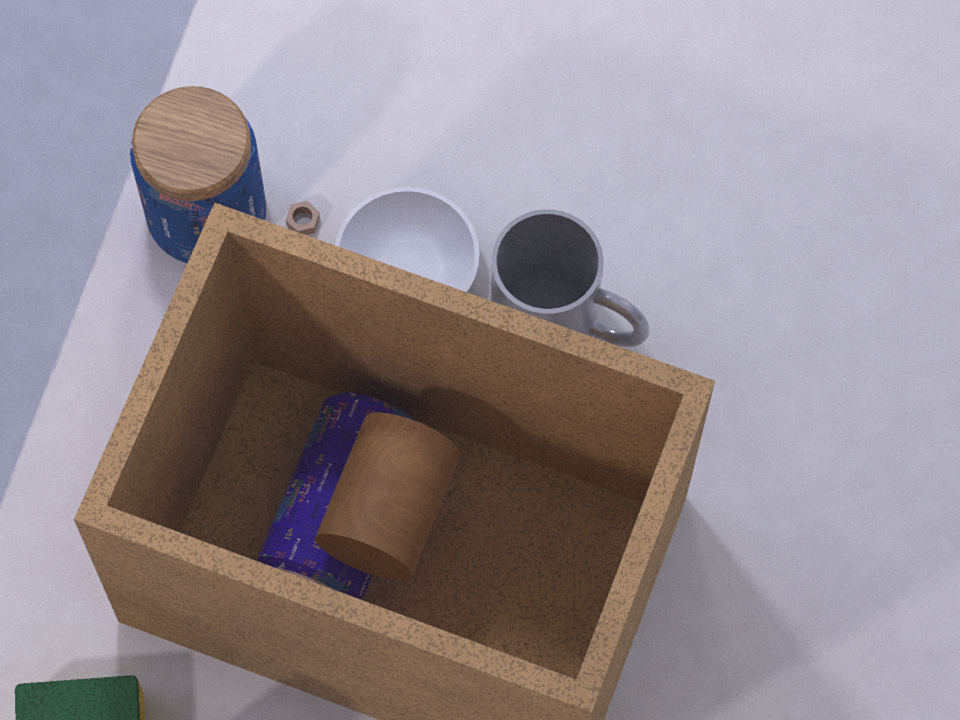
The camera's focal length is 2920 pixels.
The nut seen at [303, 209] sits 1.88 m from the camera.
The cylinder seen at [388, 496] sits 1.69 m from the camera.
Measured from the camera, the jar seen at [193, 165] is 1.77 m away.
